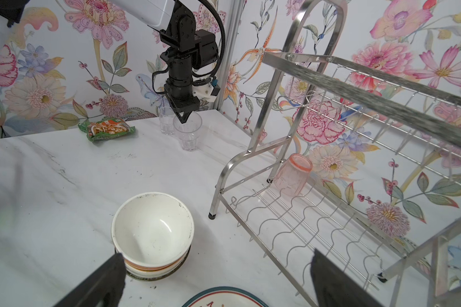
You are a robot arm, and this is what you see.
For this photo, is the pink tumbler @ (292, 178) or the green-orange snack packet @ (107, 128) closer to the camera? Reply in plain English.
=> The pink tumbler is in front.
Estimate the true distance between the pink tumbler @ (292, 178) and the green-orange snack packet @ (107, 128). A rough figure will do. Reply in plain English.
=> Best guess: 52 cm.
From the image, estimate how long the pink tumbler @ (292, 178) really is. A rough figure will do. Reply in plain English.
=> 10 cm or so.
